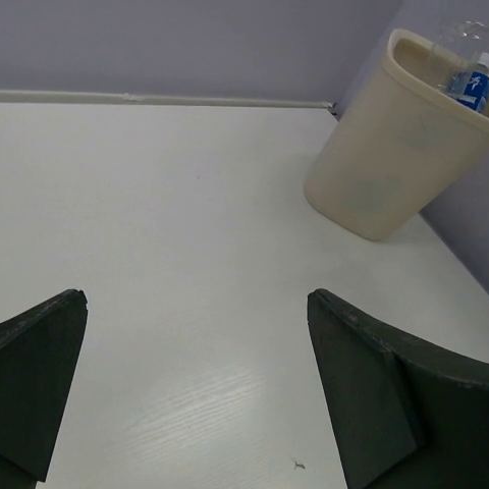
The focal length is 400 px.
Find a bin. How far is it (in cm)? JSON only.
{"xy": [405, 140], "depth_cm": 54.7}
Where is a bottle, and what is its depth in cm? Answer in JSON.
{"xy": [478, 89], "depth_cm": 55.8}
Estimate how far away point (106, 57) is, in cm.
68.6
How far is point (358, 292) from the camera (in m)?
0.605
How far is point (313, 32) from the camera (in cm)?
81.1
